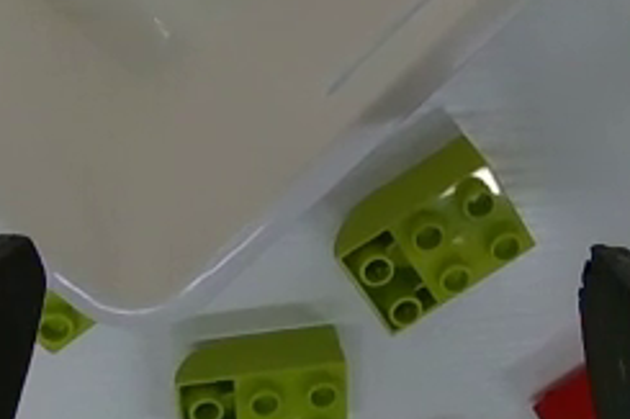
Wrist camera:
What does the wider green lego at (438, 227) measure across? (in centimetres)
Around 4.4 cm

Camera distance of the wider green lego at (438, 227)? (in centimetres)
Around 26.3 cm

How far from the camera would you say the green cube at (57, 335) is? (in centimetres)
Around 25.5 cm

